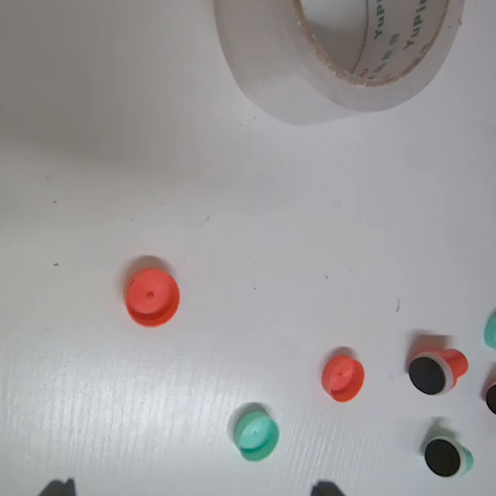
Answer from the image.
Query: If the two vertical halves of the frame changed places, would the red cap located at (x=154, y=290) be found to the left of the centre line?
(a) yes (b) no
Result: b
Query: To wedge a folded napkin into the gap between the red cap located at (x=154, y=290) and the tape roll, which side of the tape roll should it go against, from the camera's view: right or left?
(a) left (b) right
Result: a
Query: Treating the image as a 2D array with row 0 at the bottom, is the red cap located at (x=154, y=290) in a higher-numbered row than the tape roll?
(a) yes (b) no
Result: b
